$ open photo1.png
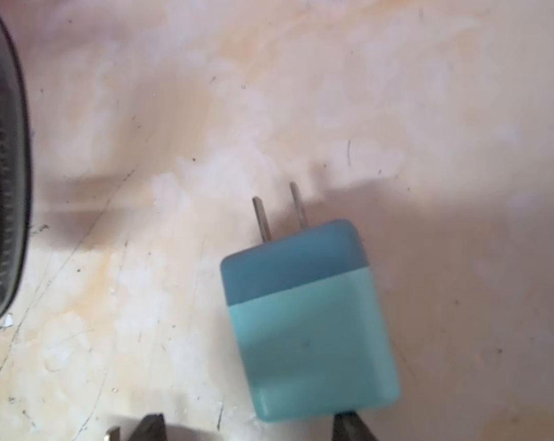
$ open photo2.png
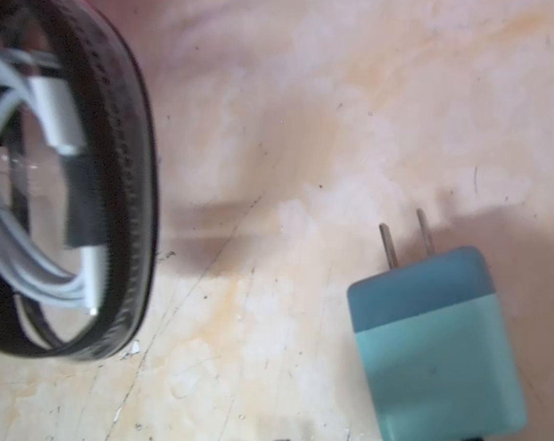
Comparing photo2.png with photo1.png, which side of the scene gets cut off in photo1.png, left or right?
Left.
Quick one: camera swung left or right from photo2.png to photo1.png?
Right.
